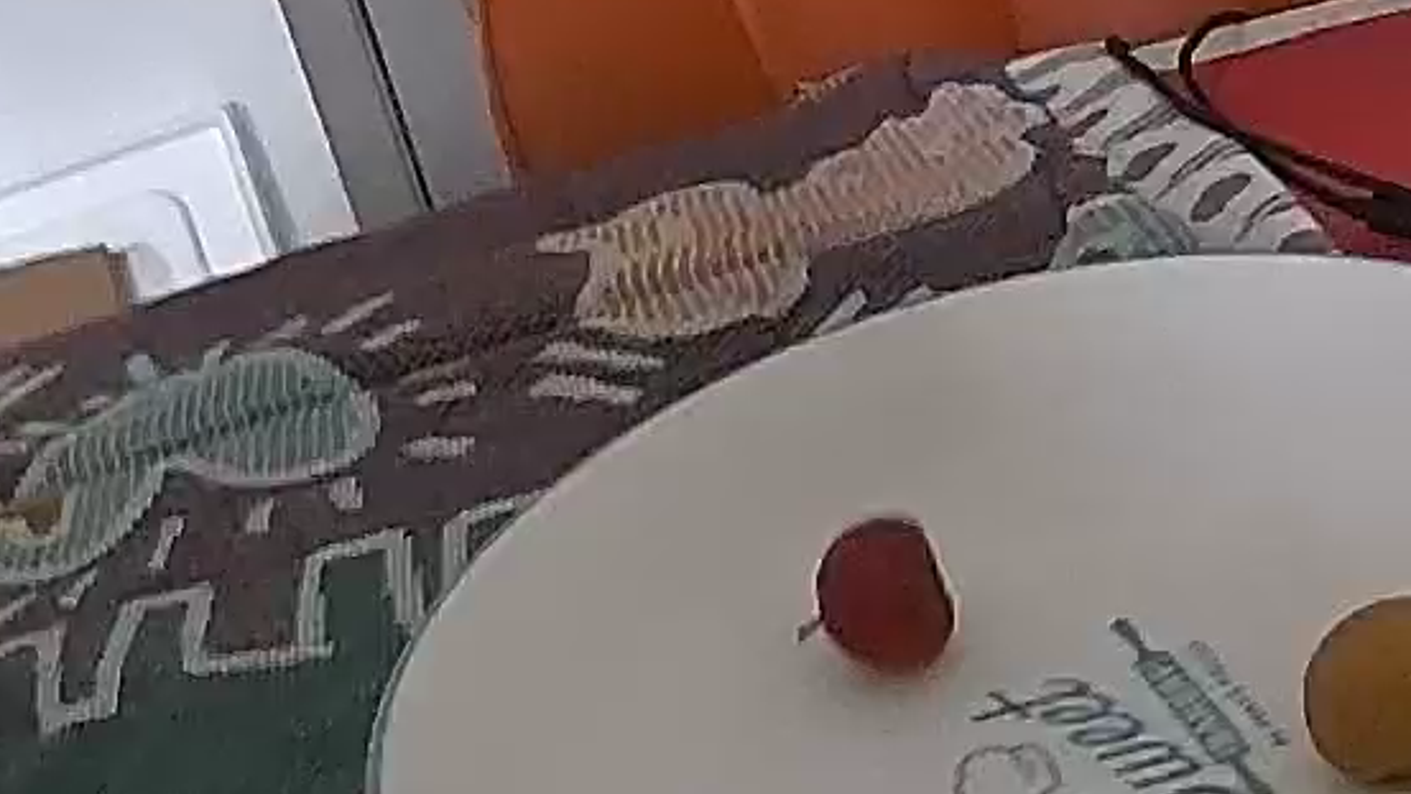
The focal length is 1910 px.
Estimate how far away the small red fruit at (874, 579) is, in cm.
30.8
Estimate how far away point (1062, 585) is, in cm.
31.7
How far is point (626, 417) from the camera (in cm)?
44.2
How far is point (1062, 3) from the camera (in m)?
0.831
